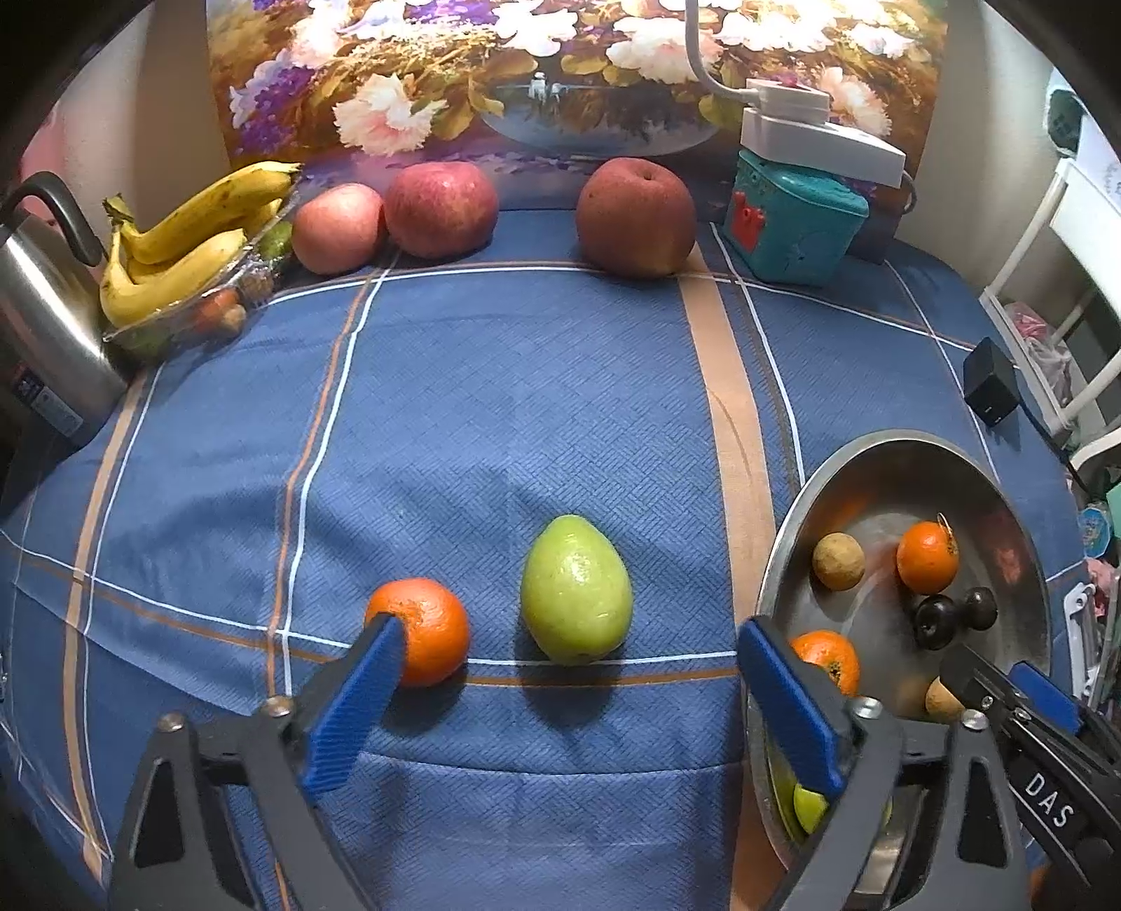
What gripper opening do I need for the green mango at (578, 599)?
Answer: Side to side, the width of the green mango at (578, 599) is about 3.9 cm.
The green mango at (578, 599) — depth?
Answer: The z-distance from the camera to the green mango at (578, 599) is 13.2 cm.
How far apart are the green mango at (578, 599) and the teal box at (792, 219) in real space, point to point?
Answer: The actual distance between the green mango at (578, 599) and the teal box at (792, 219) is close to 25.6 cm.
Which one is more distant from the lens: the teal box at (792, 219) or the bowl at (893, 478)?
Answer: Comparing the teal box at (792, 219) with the bowl at (893, 478), the object at greater depth is the teal box.
